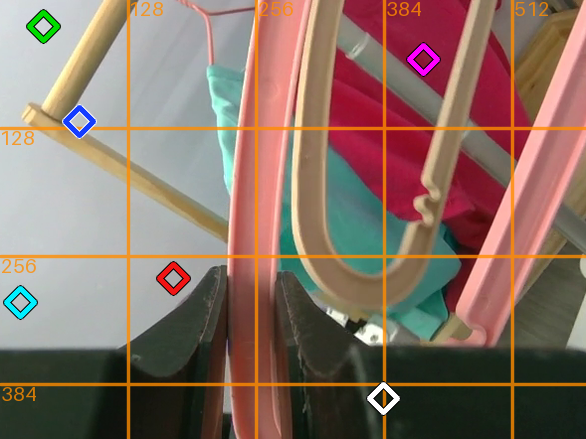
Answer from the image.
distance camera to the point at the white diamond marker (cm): 3.3
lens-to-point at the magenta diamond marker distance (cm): 50.4
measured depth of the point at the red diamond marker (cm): 65.6
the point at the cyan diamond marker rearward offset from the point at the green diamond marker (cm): 8.9
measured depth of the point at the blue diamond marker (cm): 55.5
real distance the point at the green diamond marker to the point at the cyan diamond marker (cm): 38.6
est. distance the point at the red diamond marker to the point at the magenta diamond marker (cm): 45.7
